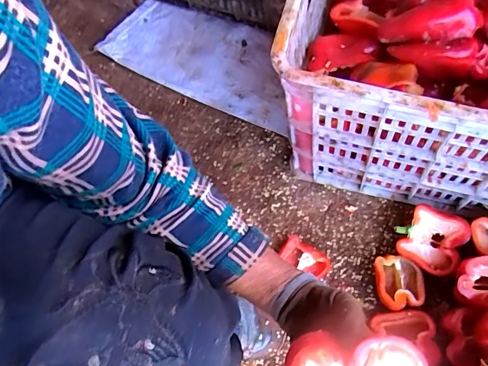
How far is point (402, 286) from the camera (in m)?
0.623
